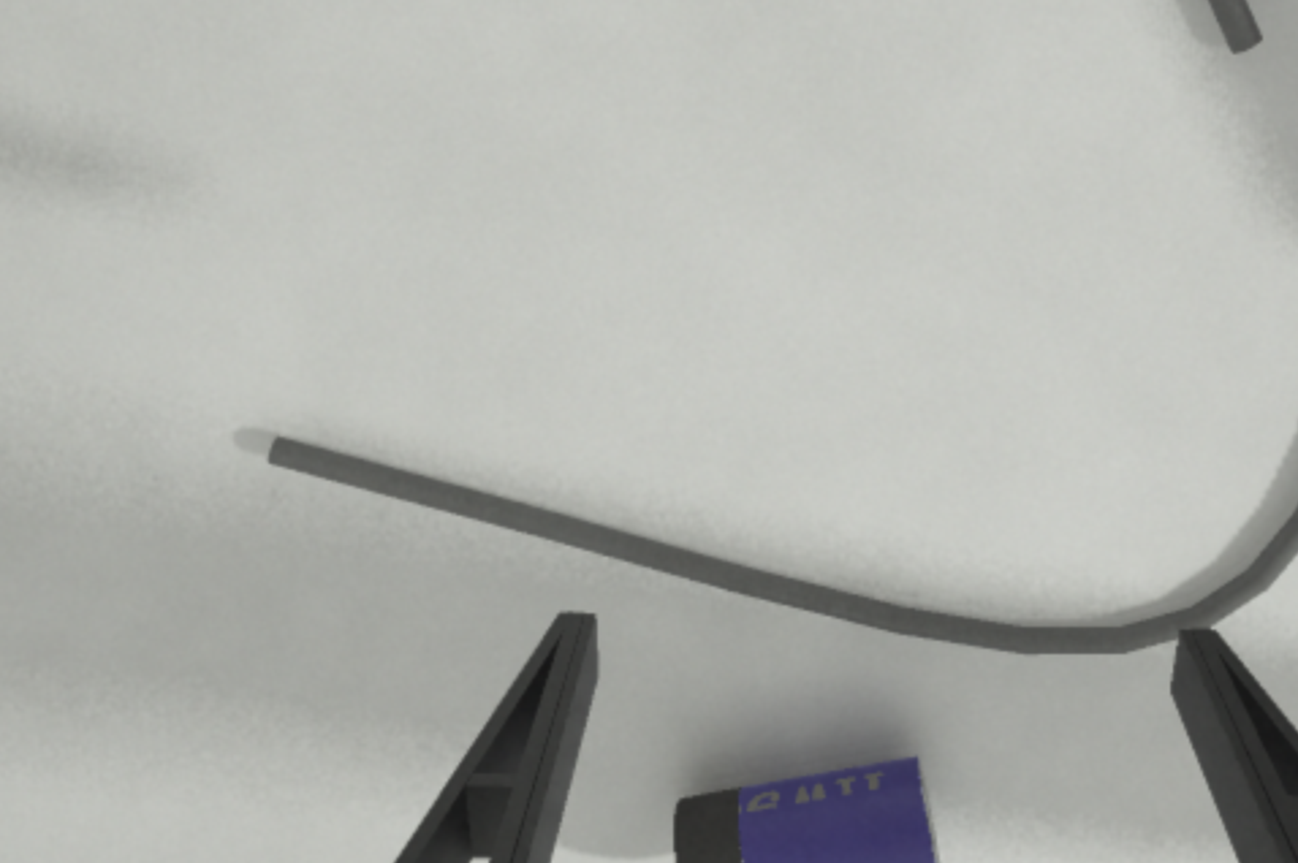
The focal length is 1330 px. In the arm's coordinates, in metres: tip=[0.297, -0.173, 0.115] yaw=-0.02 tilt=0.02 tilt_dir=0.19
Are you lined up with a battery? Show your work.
Battery: at (805, 845)
Going straight down, the gripper lands at: (849, 348)
Offset right in the picture: about -0.006 m
Offset up in the picture: about -0.094 m
Picture right, in the arm's axes = (cos(yaw), sin(yaw)) = (cos(-0.02), sin(-0.02)) = (1.000, -0.020)
Picture up, in the arm's axes = (-sin(yaw), cos(yaw)) = (0.020, 1.000)
Move = offset right * picture right + offset up * picture up = -0.006 * (1.000, -0.020) + (-0.094) * (0.020, 1.000) = (-0.008, -0.094) m
Goal = tip + move = (0.297, -0.173) + (-0.008, -0.094) = (0.289, -0.267) m
Length of the move = sqrt((-0.008)^2 + (-0.094)^2) = 0.094 m
Lined up (within 0.02 m)? 0.094 >= 0.02, so no
